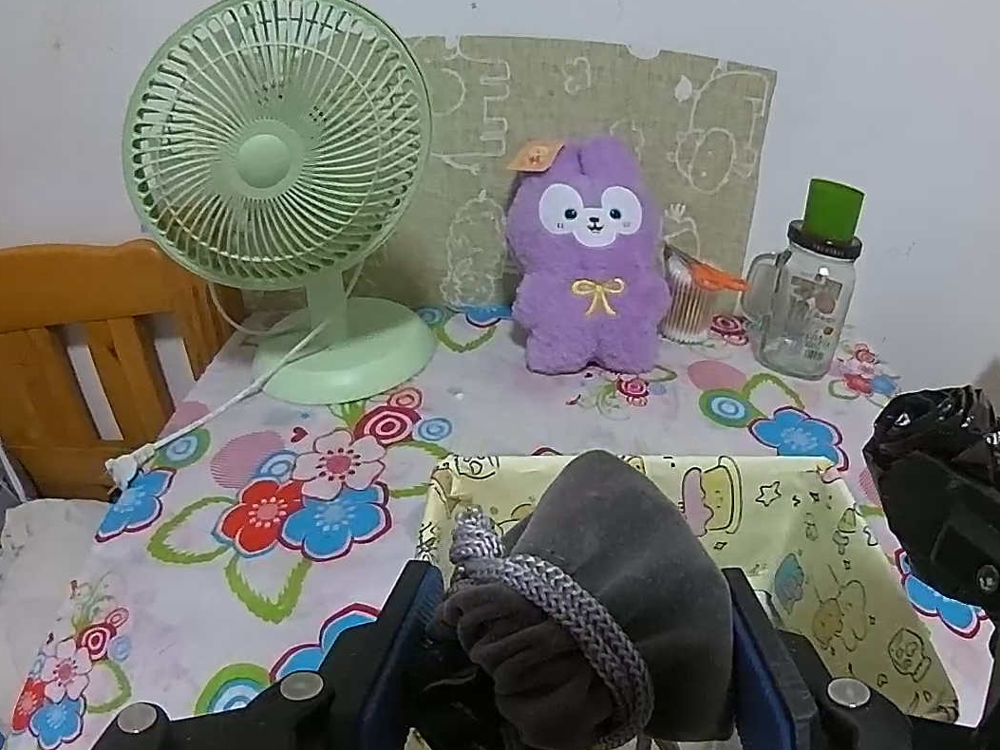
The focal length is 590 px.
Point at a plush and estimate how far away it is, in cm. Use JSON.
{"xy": [592, 255], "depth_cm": 47.4}
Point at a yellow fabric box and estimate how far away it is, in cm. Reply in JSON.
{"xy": [875, 568], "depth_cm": 22.1}
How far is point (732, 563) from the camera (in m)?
0.299
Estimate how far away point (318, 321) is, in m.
0.469
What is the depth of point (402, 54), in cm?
30.0
